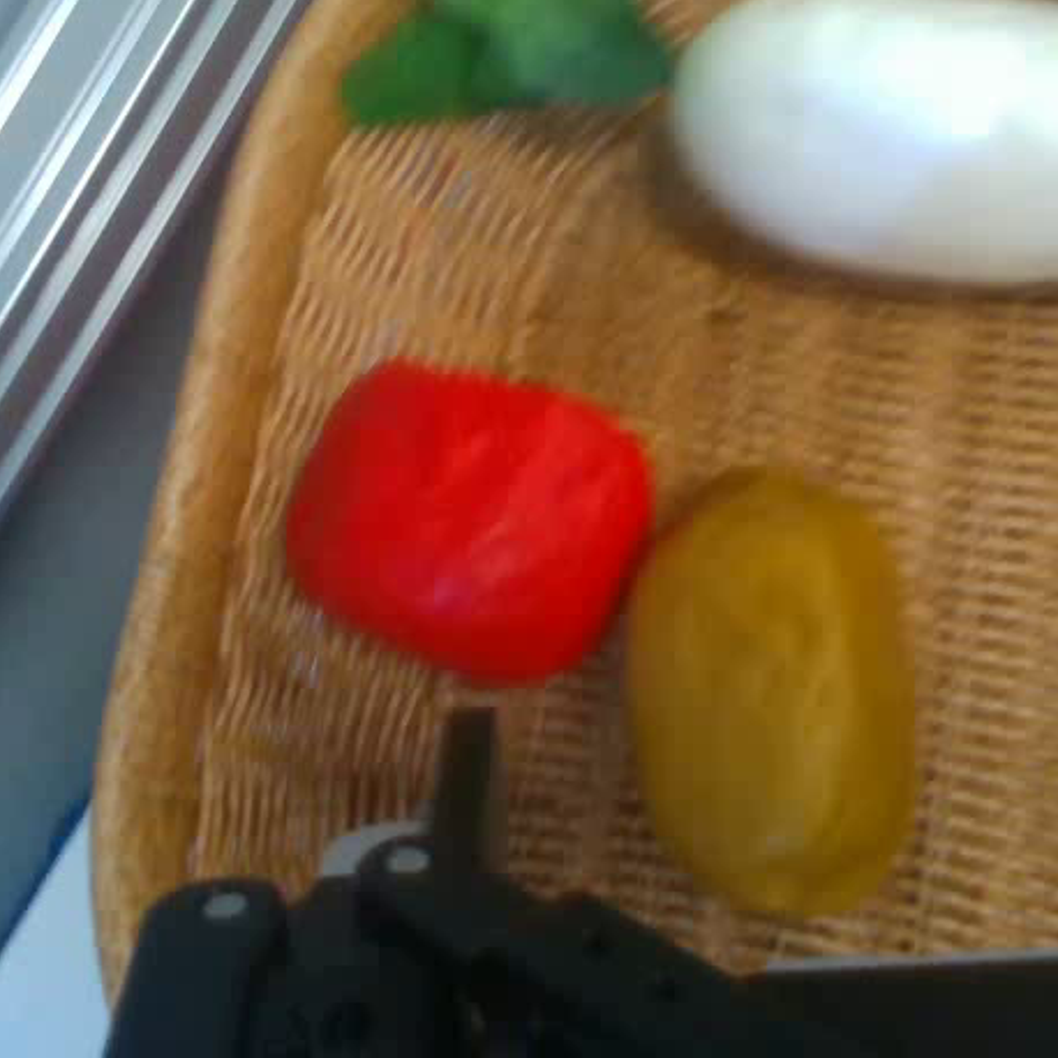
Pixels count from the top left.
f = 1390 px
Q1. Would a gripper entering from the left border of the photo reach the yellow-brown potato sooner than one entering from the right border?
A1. no

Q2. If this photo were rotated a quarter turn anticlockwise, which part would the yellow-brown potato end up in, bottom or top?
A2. top

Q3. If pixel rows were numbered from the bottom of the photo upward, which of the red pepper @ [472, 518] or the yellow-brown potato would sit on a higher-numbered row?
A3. the red pepper

